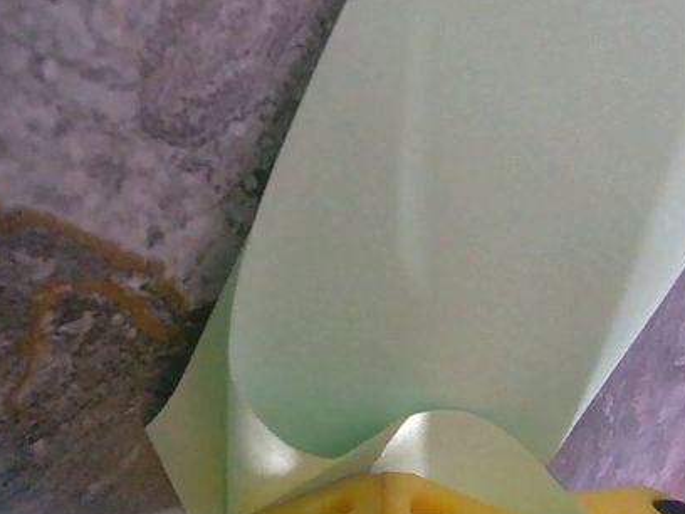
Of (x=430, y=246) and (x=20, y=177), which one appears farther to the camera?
(x=430, y=246)

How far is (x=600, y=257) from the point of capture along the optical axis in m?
0.106

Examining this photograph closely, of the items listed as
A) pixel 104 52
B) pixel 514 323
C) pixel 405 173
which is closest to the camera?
pixel 104 52

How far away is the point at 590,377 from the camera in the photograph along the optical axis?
0.124m

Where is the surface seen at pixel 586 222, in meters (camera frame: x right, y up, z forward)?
(0.037, 0.005, 0.098)

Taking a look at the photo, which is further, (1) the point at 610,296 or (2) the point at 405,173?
(1) the point at 610,296

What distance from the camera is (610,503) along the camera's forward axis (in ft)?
0.390

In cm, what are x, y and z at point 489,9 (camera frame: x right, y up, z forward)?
(1.5, 2.5, 6.5)

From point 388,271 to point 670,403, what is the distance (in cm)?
14.8

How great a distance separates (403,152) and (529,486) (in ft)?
0.198

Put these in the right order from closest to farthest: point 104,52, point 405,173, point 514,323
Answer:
point 104,52, point 405,173, point 514,323

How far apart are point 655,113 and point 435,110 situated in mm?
49

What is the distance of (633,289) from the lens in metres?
0.120

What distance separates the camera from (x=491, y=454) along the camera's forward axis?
102mm

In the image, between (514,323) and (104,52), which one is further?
(514,323)

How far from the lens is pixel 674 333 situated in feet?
0.510

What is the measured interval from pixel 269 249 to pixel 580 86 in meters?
0.047

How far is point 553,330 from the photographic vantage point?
107mm

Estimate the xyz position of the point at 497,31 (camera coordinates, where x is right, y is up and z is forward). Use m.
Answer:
(0.016, 0.023, 0.067)

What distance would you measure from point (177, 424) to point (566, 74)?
0.059 m

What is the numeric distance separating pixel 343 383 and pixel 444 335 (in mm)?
17

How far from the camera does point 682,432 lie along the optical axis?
0.699ft

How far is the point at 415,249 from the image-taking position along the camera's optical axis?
0.244 ft
